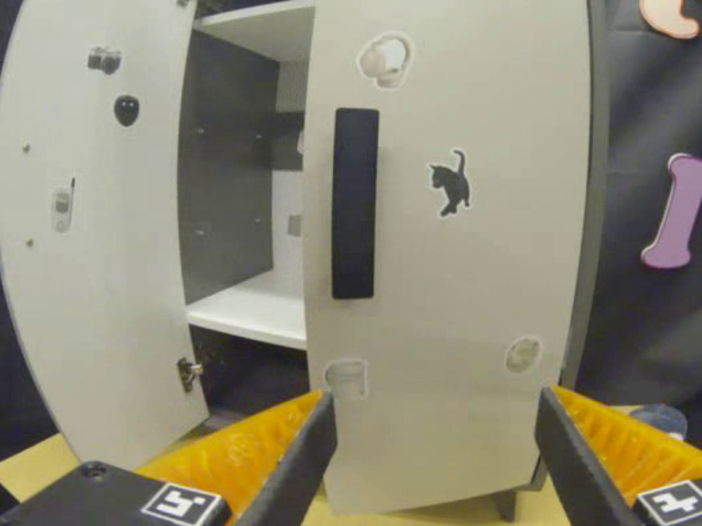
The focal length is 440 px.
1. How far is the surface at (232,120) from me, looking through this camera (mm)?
606 millimetres
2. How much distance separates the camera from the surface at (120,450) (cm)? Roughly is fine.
44 centimetres
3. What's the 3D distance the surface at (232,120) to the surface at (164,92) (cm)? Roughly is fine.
16 centimetres
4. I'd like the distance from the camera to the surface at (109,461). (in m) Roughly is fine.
0.42 metres
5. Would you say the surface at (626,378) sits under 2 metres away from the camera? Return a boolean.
true
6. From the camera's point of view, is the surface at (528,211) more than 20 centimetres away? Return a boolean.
true
